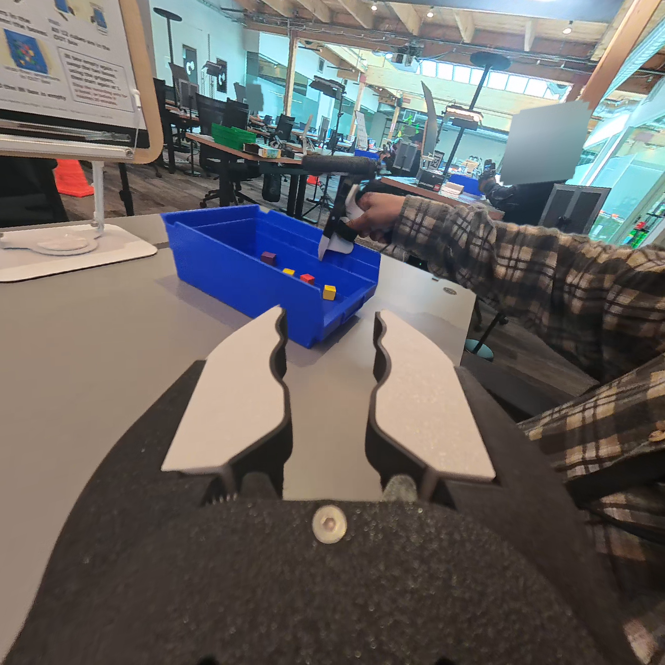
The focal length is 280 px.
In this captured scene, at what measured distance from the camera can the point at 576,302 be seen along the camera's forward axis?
15.06 inches

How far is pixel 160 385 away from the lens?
0.964 feet

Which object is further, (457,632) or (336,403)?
(336,403)

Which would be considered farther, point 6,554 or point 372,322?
point 372,322

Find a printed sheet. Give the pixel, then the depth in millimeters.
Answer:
[64, 61], 355 millimeters

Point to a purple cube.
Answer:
[268, 258]

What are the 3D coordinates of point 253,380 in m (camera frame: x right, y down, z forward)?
(-0.024, 0.015, 0.084)

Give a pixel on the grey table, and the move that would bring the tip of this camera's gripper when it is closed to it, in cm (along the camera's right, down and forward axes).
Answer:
(90, 360), offset (-25.9, 3.9, 15.5)

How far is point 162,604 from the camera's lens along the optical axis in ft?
0.133

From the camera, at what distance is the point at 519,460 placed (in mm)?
65

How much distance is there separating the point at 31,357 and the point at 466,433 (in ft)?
1.323

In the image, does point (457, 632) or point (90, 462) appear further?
point (90, 462)

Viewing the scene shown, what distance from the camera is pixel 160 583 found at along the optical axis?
0.042 metres

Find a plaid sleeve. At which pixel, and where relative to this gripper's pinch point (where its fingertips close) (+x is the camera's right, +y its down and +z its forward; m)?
[504,259], offset (0.254, -0.098, 0.268)

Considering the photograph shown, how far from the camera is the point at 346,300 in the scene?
432 millimetres

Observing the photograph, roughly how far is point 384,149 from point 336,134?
1130 millimetres

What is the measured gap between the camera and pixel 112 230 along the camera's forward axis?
54.8 centimetres

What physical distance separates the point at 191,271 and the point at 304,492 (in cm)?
36.0

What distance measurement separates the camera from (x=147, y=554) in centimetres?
4.5

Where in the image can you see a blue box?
(230, 259)

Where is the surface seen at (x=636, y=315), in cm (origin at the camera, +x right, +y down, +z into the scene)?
(36.5, -2.1, 33.5)

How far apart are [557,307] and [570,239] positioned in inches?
3.73

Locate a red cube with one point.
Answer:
(307,278)
